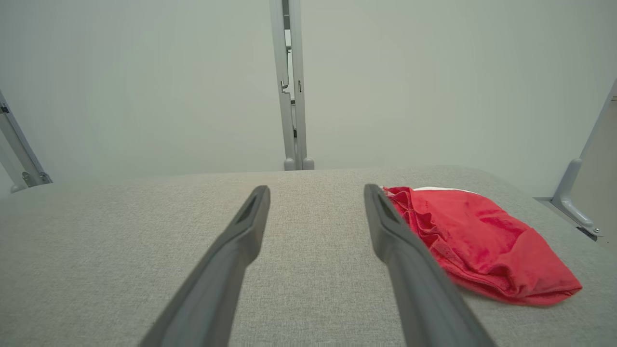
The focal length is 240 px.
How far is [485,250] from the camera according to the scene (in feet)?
0.778

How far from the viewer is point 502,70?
2.320 feet

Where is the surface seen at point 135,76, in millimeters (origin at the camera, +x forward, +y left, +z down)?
(734, 543, -304)

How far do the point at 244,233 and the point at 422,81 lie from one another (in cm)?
81.3

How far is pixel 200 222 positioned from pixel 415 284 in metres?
0.326

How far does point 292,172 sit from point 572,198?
3.649ft

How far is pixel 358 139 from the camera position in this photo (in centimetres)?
82.1

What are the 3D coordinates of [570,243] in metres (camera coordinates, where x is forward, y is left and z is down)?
(0.287, -0.338, 0.090)

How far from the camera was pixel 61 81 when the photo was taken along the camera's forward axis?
0.737 meters

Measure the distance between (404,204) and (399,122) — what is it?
583 mm

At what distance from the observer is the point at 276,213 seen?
0.345 meters

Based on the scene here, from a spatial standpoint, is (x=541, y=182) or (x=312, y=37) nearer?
(x=312, y=37)

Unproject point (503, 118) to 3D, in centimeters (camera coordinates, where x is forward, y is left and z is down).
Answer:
(77.4, -65.9, -18.3)

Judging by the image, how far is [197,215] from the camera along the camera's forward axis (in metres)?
0.349

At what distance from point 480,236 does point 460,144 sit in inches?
27.17

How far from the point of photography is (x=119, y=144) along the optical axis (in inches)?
32.91

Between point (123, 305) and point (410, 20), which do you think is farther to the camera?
point (410, 20)

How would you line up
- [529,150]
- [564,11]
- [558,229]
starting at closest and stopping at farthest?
[558,229] → [564,11] → [529,150]

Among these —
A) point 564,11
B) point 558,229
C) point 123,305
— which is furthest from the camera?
point 564,11

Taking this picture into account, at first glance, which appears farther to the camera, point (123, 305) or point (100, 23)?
point (100, 23)

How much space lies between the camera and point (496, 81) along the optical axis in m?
0.724

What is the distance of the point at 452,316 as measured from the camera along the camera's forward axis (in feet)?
0.178

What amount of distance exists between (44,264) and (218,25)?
2.211 feet
